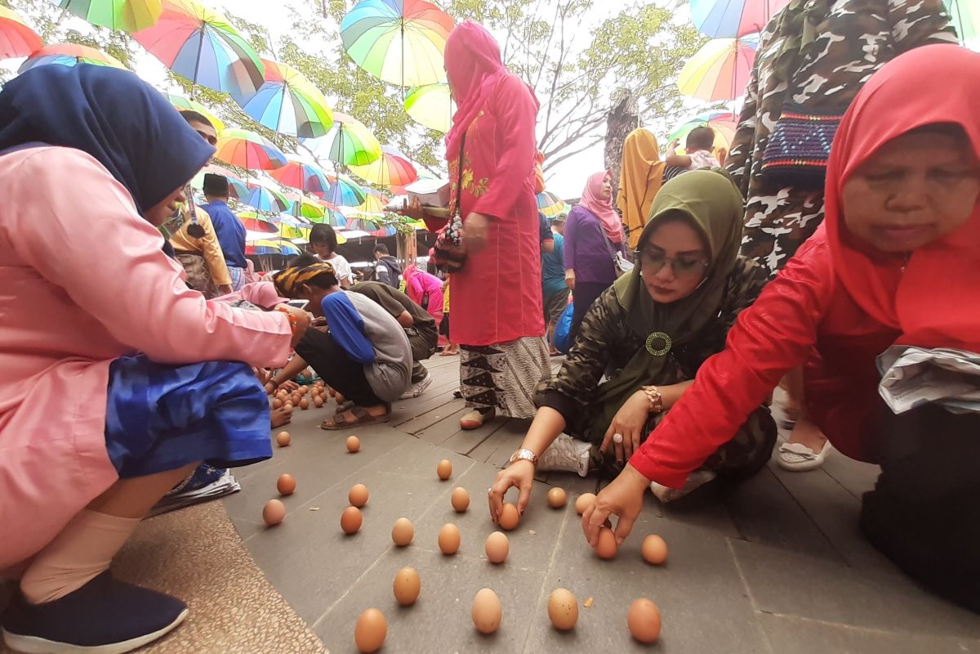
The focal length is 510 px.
the sandal at 357,421 longest dimension:
0.25 metres
the black-framed glasses at 675,264 longest dimension:
0.15 metres
distance between the sandal at 357,421 and the black trousers at 336,368:
0.21 metres
estimated 3D distance, the white sneaker at 687,487 to the black-framed glasses at 675,264:
0.49 metres
